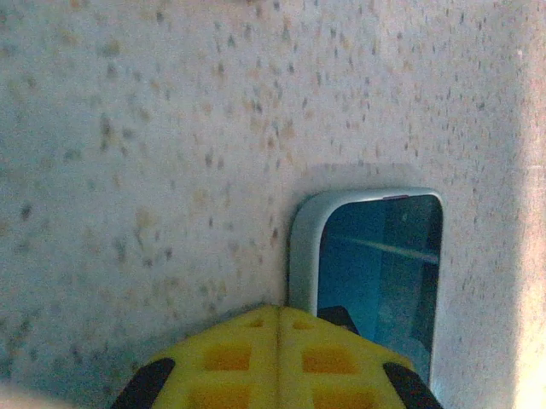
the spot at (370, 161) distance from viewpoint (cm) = 11.7
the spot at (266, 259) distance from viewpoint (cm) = 9.2
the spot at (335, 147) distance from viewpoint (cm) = 10.5
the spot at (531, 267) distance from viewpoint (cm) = 26.8
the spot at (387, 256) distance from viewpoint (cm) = 11.4
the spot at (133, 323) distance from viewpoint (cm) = 7.1
